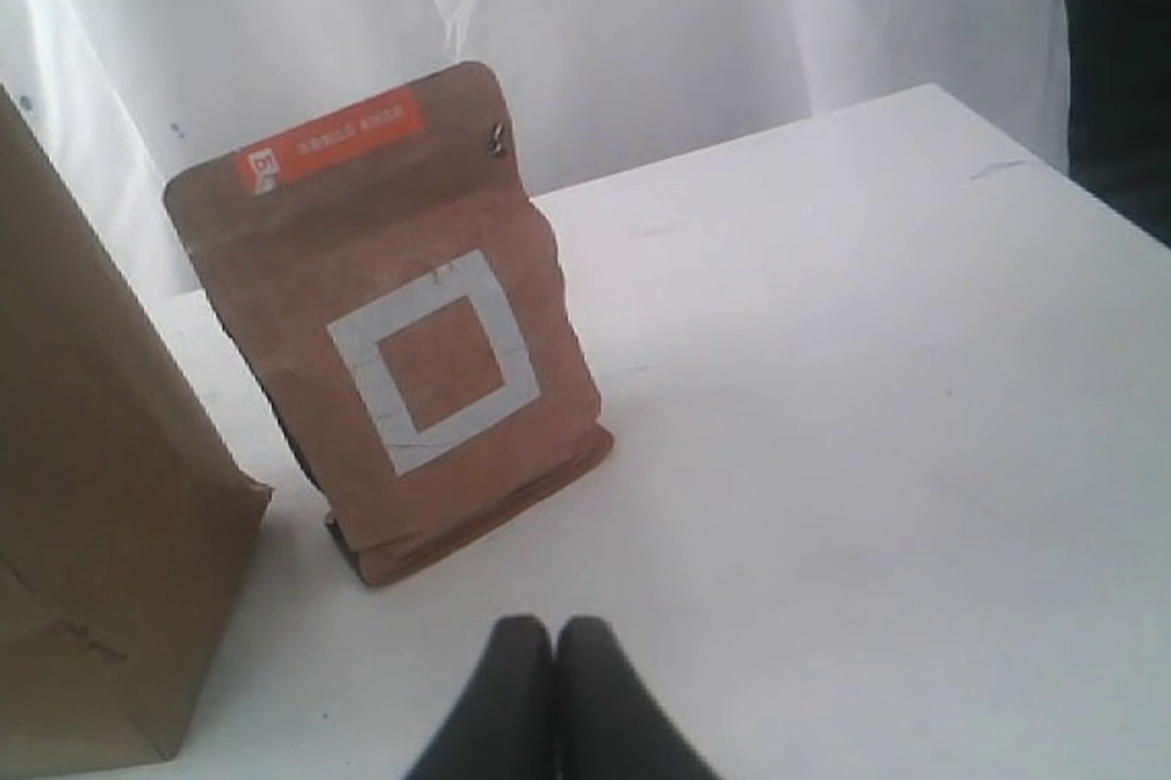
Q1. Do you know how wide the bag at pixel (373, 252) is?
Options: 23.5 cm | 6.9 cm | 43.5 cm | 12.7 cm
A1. 12.7 cm

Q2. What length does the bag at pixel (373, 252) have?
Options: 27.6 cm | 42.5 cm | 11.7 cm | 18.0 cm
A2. 18.0 cm

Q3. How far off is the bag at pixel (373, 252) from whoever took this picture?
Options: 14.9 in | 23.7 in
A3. 14.9 in

